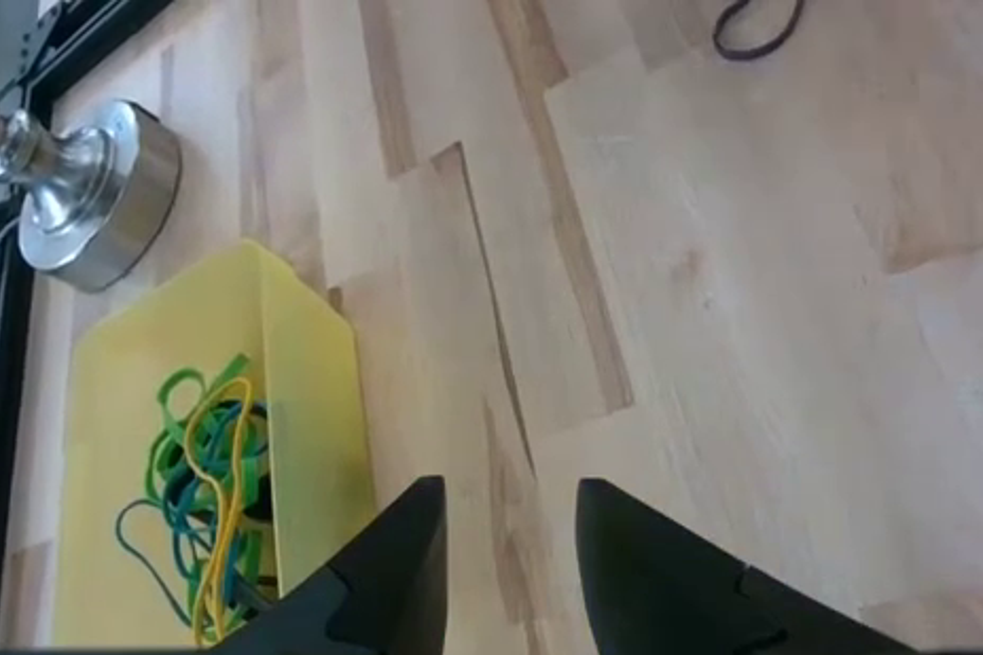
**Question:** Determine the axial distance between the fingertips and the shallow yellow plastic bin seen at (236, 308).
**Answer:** 21.6cm

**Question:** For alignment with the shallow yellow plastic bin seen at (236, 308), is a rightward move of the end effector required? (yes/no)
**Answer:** No

